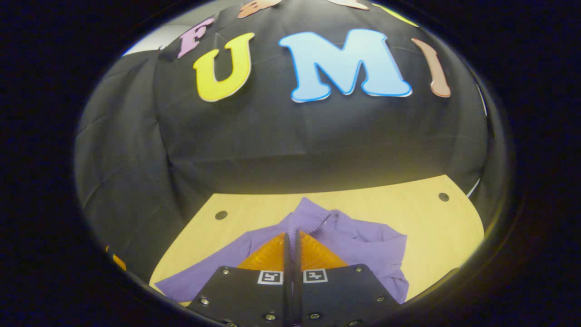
[request] What is the distance between the camera and pixel (375, 195) in inches? Number only.
[reply] 16.9
[request] What is the distance between the camera and pixel (252, 225) in inches? Number only.
[reply] 16.3
[request] What is the distance between the camera and pixel (327, 150) in inches? Number only.
[reply] 17.2
